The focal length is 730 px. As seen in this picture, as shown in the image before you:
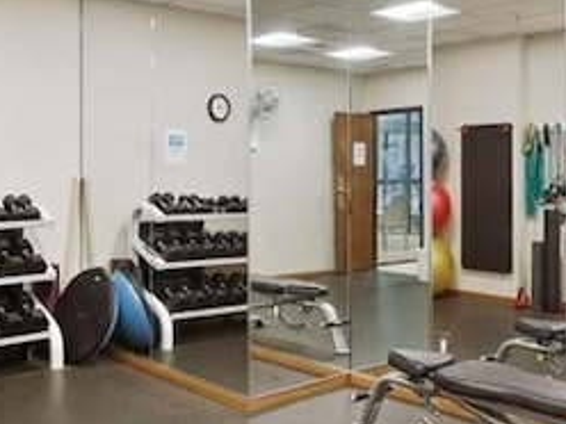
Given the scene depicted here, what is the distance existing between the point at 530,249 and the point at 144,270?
10.1 feet

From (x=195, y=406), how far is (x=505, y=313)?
9.84 ft

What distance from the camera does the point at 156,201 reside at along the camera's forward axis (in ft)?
19.1

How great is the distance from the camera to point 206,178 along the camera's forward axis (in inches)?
229

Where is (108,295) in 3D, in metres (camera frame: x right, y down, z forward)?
(-1.31, 0.62, 5.51)

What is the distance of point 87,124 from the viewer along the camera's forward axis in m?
6.24

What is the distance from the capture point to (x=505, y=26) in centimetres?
635

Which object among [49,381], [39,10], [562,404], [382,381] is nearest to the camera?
[562,404]

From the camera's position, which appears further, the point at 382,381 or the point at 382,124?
the point at 382,124

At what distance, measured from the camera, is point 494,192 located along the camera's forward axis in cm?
594

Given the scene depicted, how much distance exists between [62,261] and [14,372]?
44.6 inches

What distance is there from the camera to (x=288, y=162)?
561 cm

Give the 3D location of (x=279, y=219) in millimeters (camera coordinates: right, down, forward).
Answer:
(-28, 58, 5557)

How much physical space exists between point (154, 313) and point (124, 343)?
38 centimetres

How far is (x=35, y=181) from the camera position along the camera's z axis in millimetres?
5971

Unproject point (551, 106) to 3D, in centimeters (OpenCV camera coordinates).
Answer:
(215, -85, 588)

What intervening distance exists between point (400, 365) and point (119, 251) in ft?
10.4

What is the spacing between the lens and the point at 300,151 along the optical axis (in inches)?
223

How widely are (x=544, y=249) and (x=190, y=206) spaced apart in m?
2.76

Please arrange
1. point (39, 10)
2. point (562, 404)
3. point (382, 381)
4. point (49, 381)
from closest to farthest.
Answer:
point (562, 404), point (382, 381), point (49, 381), point (39, 10)

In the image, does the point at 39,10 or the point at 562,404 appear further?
the point at 39,10

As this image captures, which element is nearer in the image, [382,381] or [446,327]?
[382,381]

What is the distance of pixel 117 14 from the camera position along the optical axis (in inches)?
244
